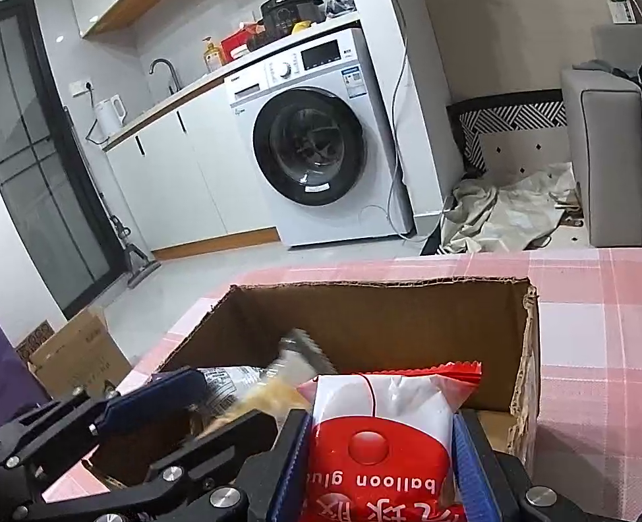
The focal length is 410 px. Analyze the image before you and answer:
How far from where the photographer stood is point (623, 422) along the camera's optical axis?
0.653ft

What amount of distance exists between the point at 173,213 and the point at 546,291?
2.89 m

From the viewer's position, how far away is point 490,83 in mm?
1947

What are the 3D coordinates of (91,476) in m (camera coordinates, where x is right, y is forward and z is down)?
(-0.261, 0.341, 0.216)

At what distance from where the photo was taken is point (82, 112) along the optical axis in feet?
8.95

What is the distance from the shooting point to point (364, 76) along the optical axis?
154.9 cm

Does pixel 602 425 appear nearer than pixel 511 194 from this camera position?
Yes

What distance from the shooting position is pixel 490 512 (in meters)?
0.06

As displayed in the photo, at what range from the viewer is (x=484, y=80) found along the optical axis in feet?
6.42

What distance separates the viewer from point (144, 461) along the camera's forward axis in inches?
8.00

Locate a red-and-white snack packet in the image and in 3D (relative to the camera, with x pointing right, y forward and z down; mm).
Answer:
(383, 453), at (15, 94, 49)

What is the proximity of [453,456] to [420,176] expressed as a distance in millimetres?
1728

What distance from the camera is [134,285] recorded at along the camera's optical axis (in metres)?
2.97

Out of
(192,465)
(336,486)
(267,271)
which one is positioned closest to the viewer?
(336,486)

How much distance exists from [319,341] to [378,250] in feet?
5.26

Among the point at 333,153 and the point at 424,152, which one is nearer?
the point at 424,152

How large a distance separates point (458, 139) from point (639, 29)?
48.20 inches

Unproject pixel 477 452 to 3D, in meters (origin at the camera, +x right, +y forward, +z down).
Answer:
(0.035, 0.080, 0.044)
